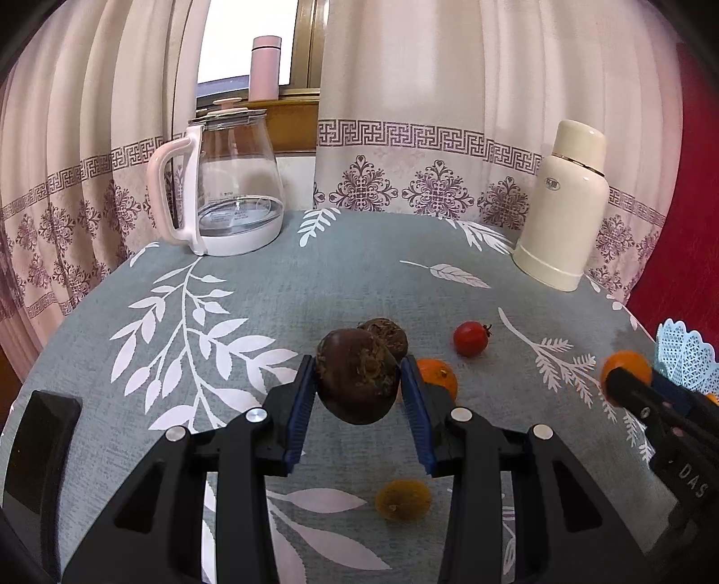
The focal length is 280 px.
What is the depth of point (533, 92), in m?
0.38
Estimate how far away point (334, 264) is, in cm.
32.3
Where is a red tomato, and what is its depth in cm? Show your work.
Pixel: (470, 337)
Edges: (466, 356), (475, 321)
Span in pixels = sqrt((475 - 466)^2 + (356 - 321)^2) = 36 px
Real span: about 2.9 cm
Distance from the camera = focal length * real span / span in pixels = 280 * 2.9 / 36 = 22.6 cm
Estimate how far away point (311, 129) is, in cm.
46.8
